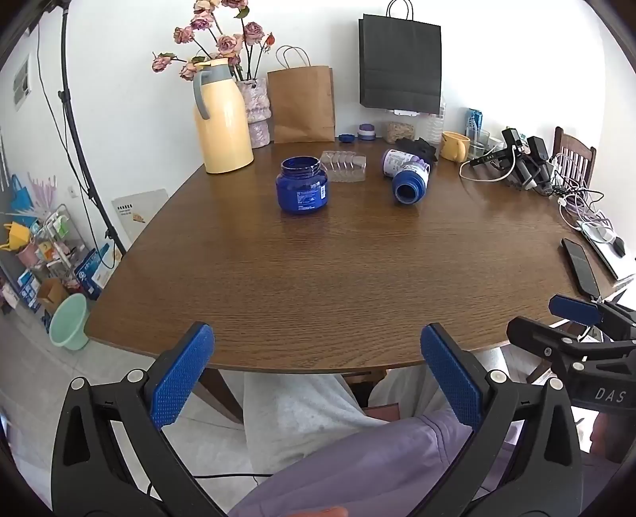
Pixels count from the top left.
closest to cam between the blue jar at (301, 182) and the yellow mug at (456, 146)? the blue jar
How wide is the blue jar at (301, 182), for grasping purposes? 8.4 cm
